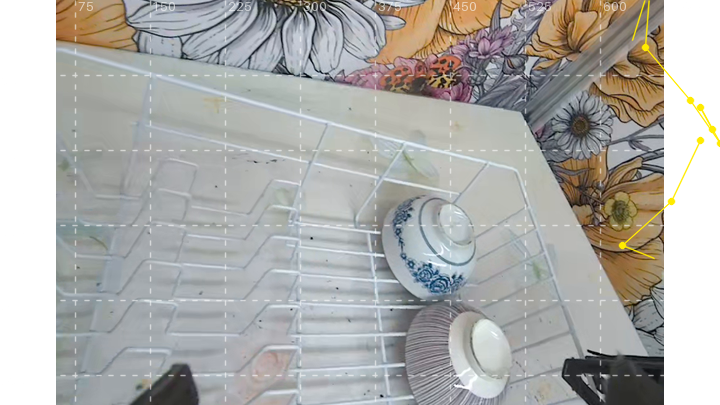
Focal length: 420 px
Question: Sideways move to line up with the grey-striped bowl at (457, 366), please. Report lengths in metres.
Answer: For the grey-striped bowl at (457, 366): 0.05 m right.

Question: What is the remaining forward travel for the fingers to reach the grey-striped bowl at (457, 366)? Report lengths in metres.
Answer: Looks like 0.19 m.

